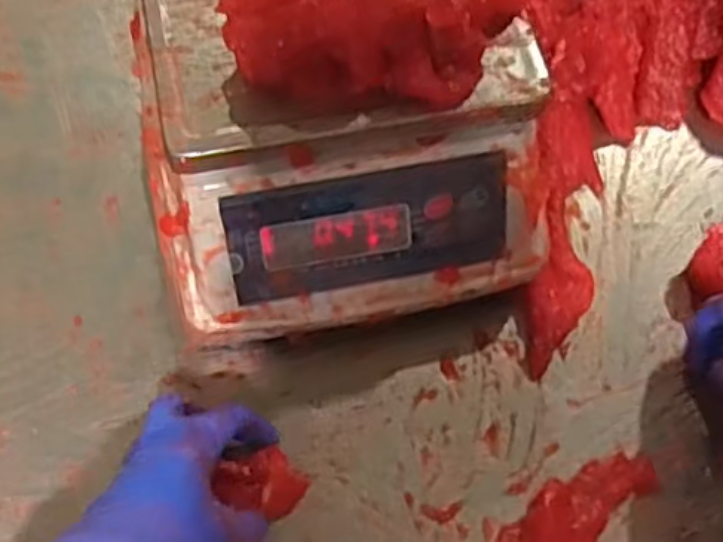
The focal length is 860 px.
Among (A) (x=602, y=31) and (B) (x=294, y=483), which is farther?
(A) (x=602, y=31)

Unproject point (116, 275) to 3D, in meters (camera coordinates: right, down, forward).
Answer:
(-0.162, 0.003, 0.564)

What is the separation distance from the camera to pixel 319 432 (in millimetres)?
533

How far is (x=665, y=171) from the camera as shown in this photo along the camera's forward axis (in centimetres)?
61.8

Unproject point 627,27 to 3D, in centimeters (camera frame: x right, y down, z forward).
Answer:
(18.6, -17.1, 60.1)

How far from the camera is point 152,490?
41.4 centimetres

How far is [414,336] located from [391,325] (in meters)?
0.017

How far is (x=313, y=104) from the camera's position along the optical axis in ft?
1.451

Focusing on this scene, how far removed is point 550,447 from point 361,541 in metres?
0.130

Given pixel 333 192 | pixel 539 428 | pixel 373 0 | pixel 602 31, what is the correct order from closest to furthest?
pixel 373 0 → pixel 333 192 → pixel 539 428 → pixel 602 31

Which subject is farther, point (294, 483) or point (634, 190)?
point (634, 190)

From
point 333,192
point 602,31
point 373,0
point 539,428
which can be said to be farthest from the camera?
point 602,31

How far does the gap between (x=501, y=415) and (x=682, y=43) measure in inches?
11.80

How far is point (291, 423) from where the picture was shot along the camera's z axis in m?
0.534

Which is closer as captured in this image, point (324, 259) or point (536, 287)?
point (324, 259)

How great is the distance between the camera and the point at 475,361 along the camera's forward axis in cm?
55.6

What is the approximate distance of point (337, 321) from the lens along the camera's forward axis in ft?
1.717

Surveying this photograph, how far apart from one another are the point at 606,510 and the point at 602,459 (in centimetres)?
3.0

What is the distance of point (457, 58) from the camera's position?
442 millimetres

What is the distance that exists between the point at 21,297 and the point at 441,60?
1.033ft

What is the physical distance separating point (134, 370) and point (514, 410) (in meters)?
0.241

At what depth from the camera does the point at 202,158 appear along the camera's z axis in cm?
43.7

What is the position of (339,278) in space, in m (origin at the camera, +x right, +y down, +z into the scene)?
(-0.013, 0.004, 0.511)
